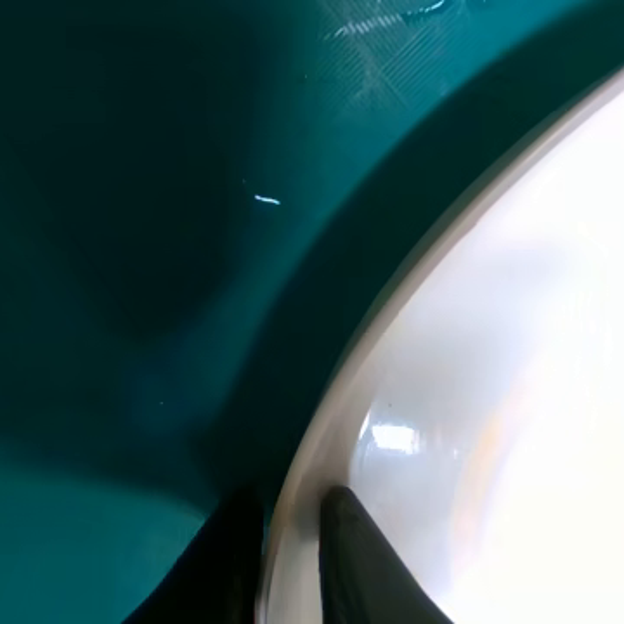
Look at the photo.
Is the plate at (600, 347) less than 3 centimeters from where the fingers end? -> No.
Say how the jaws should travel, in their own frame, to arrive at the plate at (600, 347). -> 4.9 centimeters to the right / 2.9 centimeters up / 0.5 centimeters forward.
